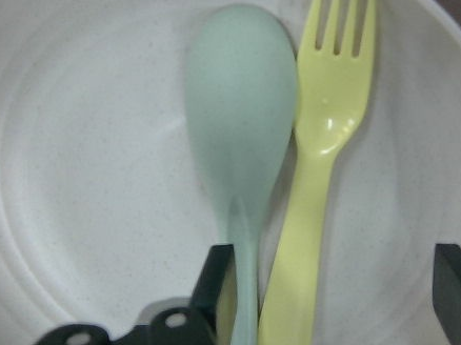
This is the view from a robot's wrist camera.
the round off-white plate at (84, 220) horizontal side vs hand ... left
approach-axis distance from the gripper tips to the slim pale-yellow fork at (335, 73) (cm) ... 1
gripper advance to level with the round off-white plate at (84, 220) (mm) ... 25
